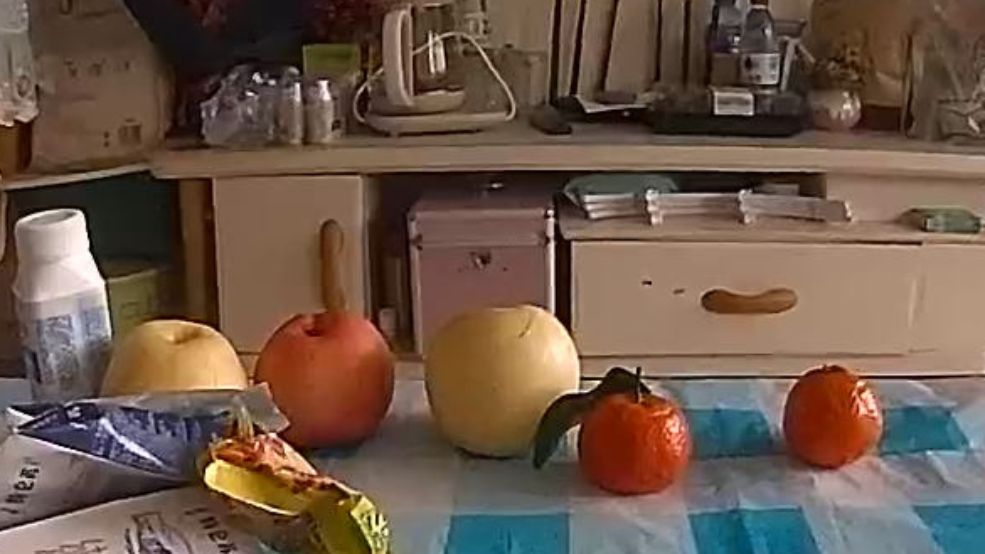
Toward which side of the frame must the fruit at (497, 364) be moved to get to the white bottle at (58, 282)? Say left or right.
Options: right | left
left
With the gripper camera view in mind, would the fruit at (497, 364) be narrower than 14 cm?
Options: Yes | No
Yes
